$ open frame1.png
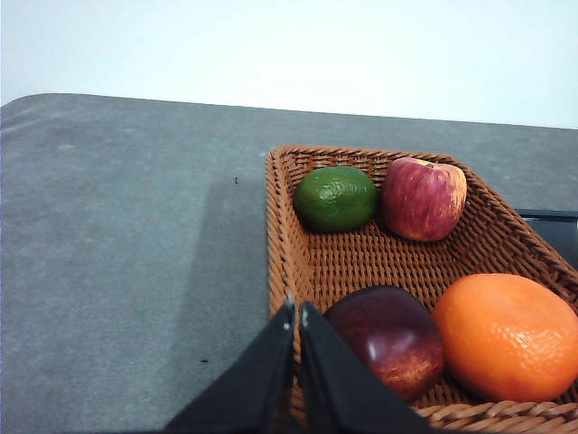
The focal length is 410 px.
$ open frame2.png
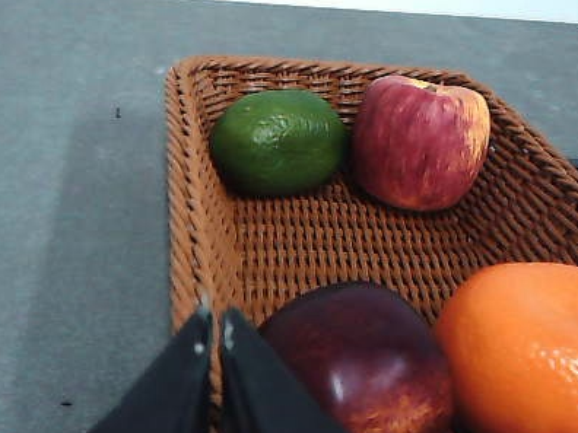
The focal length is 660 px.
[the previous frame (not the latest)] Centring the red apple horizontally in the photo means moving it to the left.
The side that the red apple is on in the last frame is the right.
